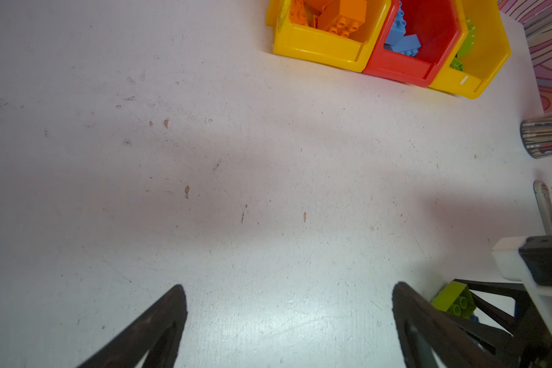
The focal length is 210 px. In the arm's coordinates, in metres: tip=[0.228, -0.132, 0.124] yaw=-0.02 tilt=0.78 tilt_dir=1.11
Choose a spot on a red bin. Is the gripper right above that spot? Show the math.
Red bin: at (430, 17)
Where the gripper would land: (239, 263)
Offset right in the picture ≈ 0.242 m
Offset up in the picture ≈ 0.305 m
Picture right, in the arm's axes = (cos(yaw), sin(yaw)) = (cos(-0.02), sin(-0.02)) = (1.000, -0.020)
Picture up, in the arm's axes = (-sin(yaw), cos(yaw)) = (0.020, 1.000)
Move = offset right * picture right + offset up * picture up = 0.242 * (1.000, -0.020) + 0.305 * (0.020, 1.000) = (0.248, 0.300) m
Goal = tip + move = (0.228, -0.132) + (0.248, 0.300) = (0.476, 0.168) m
Length of the move = sqrt(0.248^2 + 0.300^2) = 0.389 m
Lined up (within 0.02 m)? 0.389 >= 0.02, so no
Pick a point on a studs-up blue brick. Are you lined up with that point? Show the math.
Studs-up blue brick: at (395, 31)
Where the gripper would land: (239, 263)
Offset right in the picture ≈ 0.172 m
Offset up in the picture ≈ 0.258 m
Picture right, in the arm's axes = (cos(yaw), sin(yaw)) = (cos(-0.02), sin(-0.02)) = (1.000, -0.020)
Picture up, in the arm's axes = (-sin(yaw), cos(yaw)) = (0.020, 1.000)
Move = offset right * picture right + offset up * picture up = 0.172 * (1.000, -0.020) + 0.258 * (0.020, 1.000) = (0.177, 0.255) m
Goal = tip + move = (0.228, -0.132) + (0.177, 0.255) = (0.405, 0.123) m
Length of the move = sqrt(0.177^2 + 0.255^2) = 0.310 m
Lined up (within 0.02 m)? 0.310 >= 0.02, so no
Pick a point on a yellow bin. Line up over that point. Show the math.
Yellow bin: at (305, 42)
Where the gripper would land: (239, 263)
Offset right in the picture ≈ 0.054 m
Offset up in the picture ≈ 0.217 m
Picture right, in the arm's axes = (cos(yaw), sin(yaw)) = (cos(-0.02), sin(-0.02)) = (1.000, -0.020)
Picture up, in the arm's axes = (-sin(yaw), cos(yaw)) = (0.020, 1.000)
Move = offset right * picture right + offset up * picture up = 0.054 * (1.000, -0.020) + 0.217 * (0.020, 1.000) = (0.058, 0.216) m
Goal = tip + move = (0.228, -0.132) + (0.058, 0.216) = (0.286, 0.084) m
Length of the move = sqrt(0.058^2 + 0.216^2) = 0.224 m
Already lined up (within 0.02 m)? 0.224 >= 0.02, so no
